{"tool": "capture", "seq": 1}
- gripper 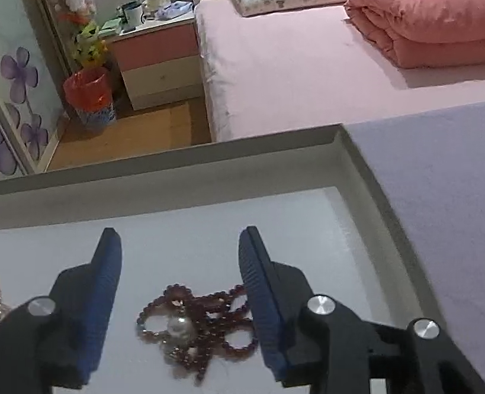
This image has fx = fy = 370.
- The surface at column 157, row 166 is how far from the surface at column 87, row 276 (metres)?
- ~0.172 metres
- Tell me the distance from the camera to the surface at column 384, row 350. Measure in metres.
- ~0.077 metres
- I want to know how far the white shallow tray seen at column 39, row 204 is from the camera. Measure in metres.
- ~0.257 metres
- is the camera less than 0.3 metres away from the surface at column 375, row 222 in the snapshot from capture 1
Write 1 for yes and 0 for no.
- 1
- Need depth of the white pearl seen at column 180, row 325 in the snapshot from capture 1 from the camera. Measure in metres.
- ~0.180 metres
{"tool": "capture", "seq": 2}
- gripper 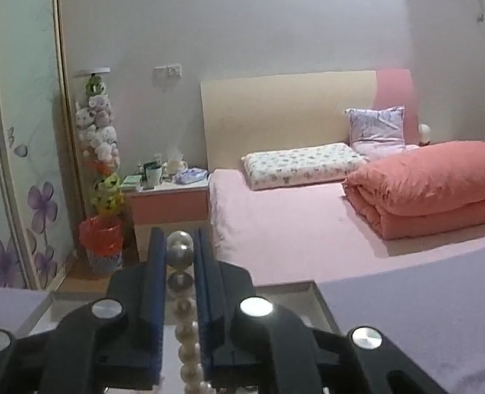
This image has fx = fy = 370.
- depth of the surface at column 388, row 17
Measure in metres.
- ~2.182 metres
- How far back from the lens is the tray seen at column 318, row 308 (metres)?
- ~0.391 metres
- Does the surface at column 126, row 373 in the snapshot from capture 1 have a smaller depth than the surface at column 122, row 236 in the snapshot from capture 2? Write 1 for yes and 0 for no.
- 1
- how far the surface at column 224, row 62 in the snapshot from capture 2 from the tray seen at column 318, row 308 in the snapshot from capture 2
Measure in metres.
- ~2.022 metres
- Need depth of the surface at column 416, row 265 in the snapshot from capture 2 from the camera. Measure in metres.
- ~0.486 metres
